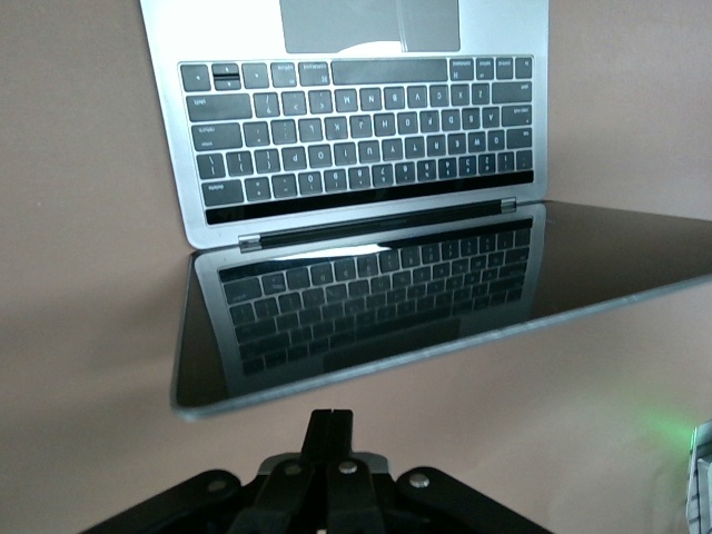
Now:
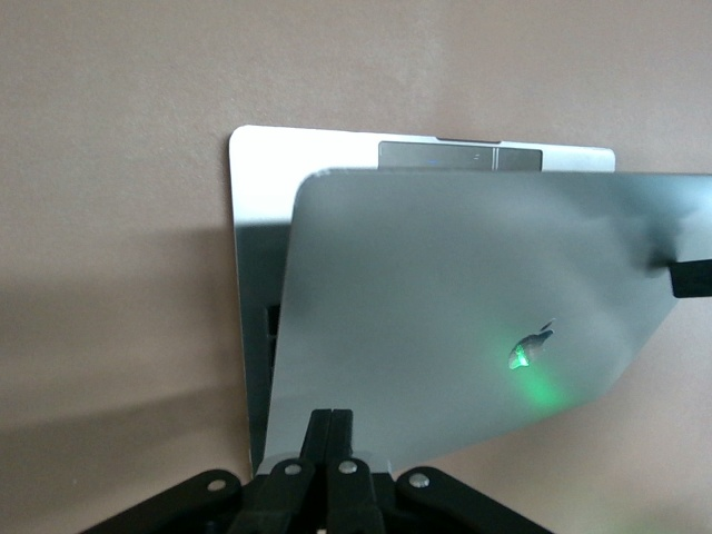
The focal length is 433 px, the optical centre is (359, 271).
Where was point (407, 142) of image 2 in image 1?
out of view
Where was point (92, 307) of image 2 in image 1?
[27, 52]
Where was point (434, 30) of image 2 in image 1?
out of view
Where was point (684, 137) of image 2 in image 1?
out of view
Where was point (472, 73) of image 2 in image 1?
out of view
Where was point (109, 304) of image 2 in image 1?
[40, 50]
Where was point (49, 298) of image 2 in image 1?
out of view
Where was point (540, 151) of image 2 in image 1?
out of view
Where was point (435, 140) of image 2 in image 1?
out of view
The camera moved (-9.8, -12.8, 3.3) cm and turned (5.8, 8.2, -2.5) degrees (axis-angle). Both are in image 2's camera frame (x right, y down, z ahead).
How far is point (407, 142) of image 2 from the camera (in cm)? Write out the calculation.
In image 1: out of view, so can't triangulate
Depth ~ 25.7 cm
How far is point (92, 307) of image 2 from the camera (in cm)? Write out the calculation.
In image 1: (27, 52)
Lens distortion: small
Corrected for the turn = (27, 52) rotated by (-5.8, -8.2, 2.5) degrees = (-53, 64)
Shift in y = 64 - 307 = -243 px
Pixels from centre = 64 - 271 = -207 px
Depth = (focal length * move down - pixels from centre * move ahead) / shift = (433 * (-12.8) - (-207) * 3.3) / (-243) = (-5542.4 - (-683.1)) / (-243) = -4859.3 / (-243) = 20.0 cm
